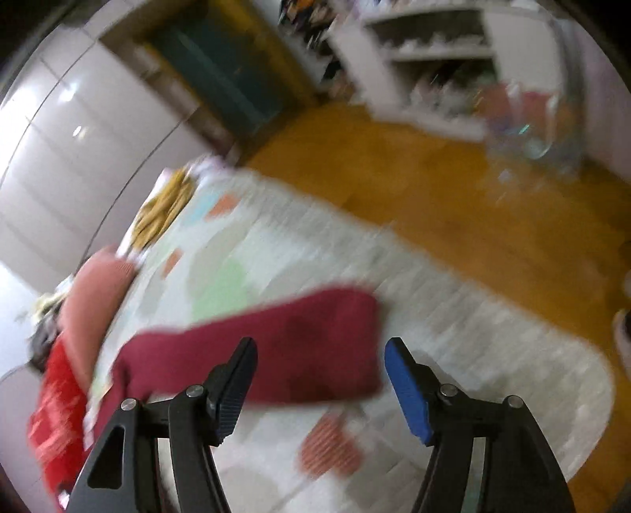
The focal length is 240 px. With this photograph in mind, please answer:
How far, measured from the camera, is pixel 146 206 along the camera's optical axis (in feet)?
1.958

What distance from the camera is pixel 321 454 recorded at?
0.409 ft

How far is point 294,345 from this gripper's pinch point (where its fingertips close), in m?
0.044

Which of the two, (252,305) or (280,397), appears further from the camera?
(252,305)

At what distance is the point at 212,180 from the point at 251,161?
5.740ft

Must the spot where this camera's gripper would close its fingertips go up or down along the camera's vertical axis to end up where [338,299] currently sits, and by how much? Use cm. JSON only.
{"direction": "up", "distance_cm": 2.2}

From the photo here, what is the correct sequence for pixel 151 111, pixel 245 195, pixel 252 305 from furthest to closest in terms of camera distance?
pixel 151 111
pixel 245 195
pixel 252 305

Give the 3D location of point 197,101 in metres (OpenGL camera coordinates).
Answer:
(-1.275, 1.892, -1.832)

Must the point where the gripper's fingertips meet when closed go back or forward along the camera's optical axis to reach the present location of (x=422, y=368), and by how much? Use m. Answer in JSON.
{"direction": "back", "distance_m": 0.044}

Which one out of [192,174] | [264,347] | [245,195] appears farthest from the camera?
[192,174]

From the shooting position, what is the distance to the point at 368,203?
1.003 m

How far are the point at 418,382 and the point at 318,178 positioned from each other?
1346mm

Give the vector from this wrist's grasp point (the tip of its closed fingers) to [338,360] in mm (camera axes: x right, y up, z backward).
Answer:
(13, -15, -20)

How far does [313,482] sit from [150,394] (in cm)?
25.4

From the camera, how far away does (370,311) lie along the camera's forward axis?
15.7 centimetres

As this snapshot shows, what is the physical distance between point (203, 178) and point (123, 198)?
5.259ft

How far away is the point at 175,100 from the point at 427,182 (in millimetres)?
2456

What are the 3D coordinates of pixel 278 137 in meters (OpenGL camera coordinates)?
(-0.372, 1.349, -2.023)

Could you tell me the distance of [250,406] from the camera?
0.171 m

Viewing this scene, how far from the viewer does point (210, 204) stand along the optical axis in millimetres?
428

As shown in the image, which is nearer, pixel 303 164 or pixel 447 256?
pixel 447 256

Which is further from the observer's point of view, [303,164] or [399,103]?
[303,164]

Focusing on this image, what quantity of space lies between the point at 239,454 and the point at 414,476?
13.6 cm

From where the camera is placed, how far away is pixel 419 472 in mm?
93

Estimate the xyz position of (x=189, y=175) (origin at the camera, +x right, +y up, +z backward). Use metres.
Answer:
(-0.385, 0.312, -0.606)

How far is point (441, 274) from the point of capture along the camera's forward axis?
5.84 inches

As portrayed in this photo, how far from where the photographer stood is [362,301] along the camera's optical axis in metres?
0.162
